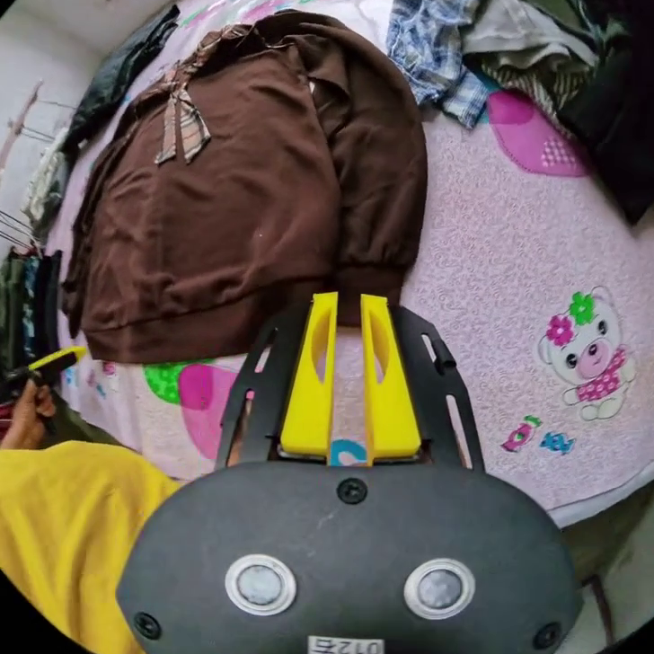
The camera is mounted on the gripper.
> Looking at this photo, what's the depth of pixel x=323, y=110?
0.254 meters.
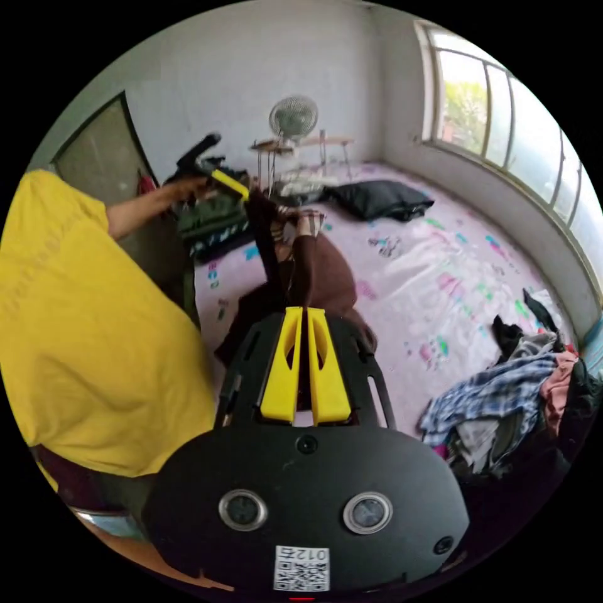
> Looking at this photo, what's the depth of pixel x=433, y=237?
0.865 meters.
